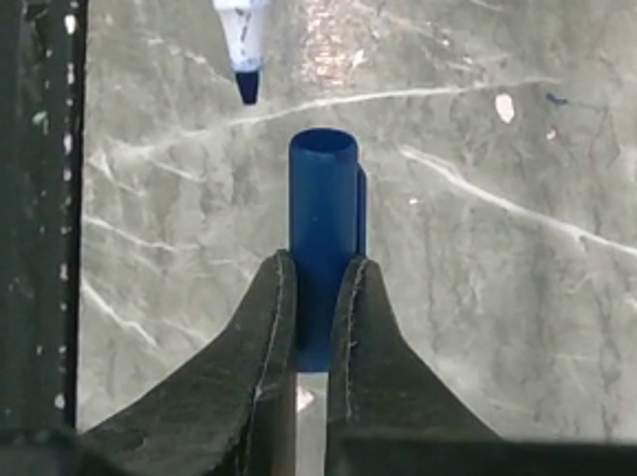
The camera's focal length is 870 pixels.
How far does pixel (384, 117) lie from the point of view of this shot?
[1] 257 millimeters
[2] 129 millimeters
[1] 257 millimeters
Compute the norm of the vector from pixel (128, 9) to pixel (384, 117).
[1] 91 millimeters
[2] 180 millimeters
[1] 91 millimeters
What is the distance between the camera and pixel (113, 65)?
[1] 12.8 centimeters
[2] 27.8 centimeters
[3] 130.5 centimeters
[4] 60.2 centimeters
[2] 27.8 centimeters
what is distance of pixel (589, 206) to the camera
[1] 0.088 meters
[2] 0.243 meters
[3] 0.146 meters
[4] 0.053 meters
[2] 0.243 meters
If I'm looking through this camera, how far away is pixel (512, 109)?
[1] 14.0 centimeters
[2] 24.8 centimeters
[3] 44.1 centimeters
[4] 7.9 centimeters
[2] 24.8 centimeters
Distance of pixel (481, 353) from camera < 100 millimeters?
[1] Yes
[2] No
[2] No
